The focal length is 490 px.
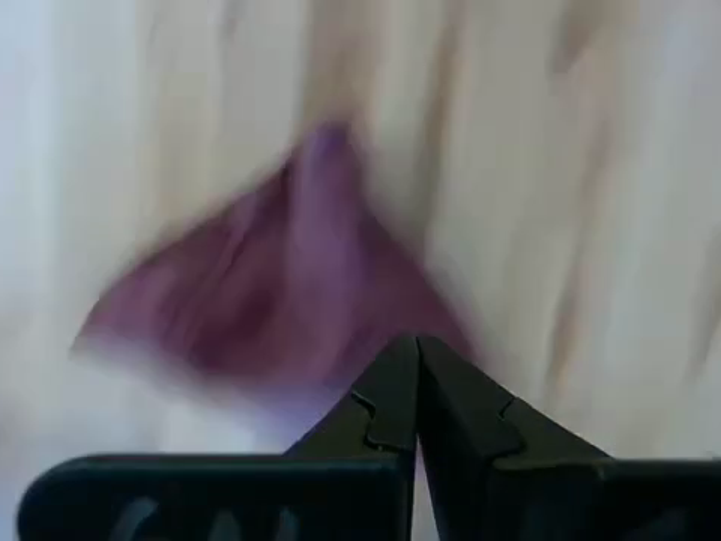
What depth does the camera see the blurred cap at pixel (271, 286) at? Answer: It's about 27.2 cm away.
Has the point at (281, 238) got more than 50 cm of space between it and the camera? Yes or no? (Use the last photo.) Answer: No
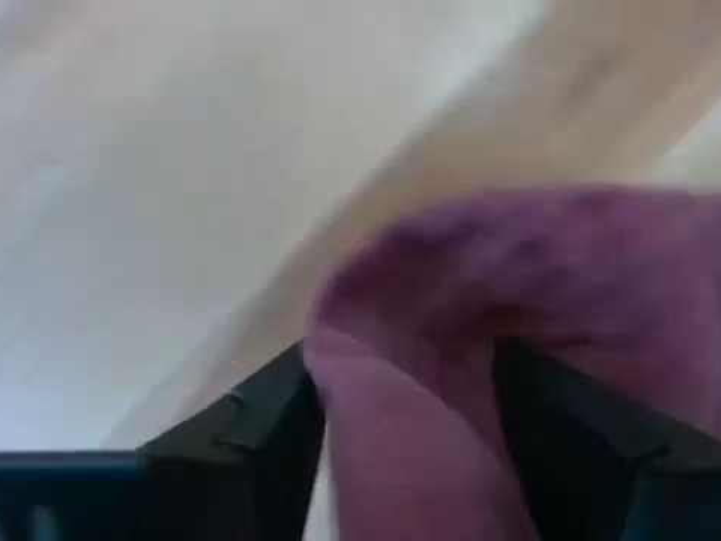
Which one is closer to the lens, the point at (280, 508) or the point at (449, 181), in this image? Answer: It looks like the point at (280, 508) is nearer.
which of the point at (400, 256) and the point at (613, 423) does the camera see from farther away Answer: The point at (400, 256) is deeper.
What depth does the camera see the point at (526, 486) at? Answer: Around 8.8 cm.
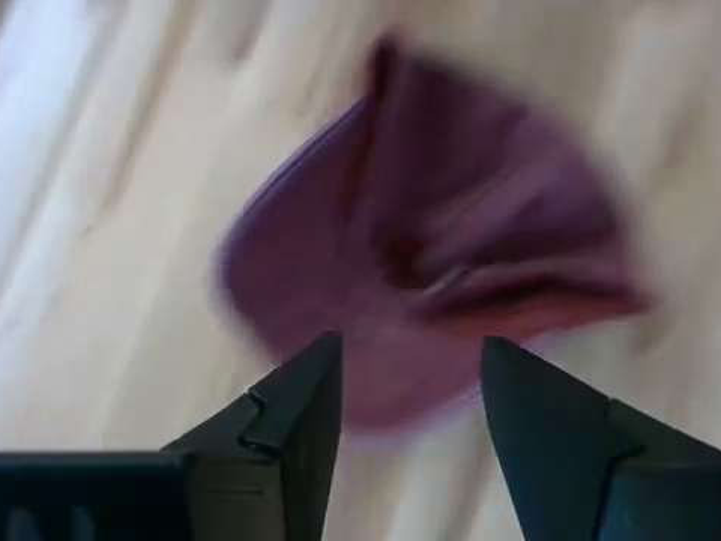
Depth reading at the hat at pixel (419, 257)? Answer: That's 29.4 cm.
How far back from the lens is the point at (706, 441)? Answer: The depth is 27.8 cm.
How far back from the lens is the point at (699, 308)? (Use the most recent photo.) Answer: Depth: 28.8 cm.
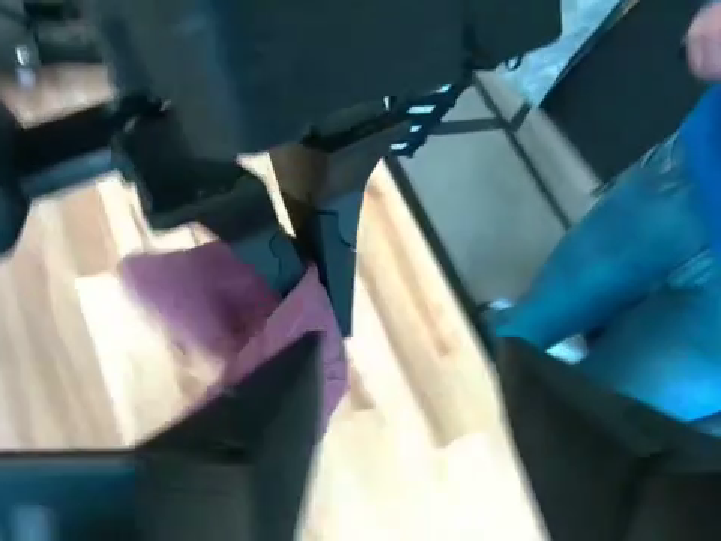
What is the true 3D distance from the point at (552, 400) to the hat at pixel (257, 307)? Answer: Estimated: 11.4 cm.
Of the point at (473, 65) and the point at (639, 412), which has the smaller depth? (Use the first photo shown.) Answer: The point at (473, 65) is closer to the camera.
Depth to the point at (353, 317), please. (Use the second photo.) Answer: I'd estimate 10.6 cm.
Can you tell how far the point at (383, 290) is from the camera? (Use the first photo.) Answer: I'd estimate 28.5 cm.
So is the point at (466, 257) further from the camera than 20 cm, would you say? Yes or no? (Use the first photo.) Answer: Yes
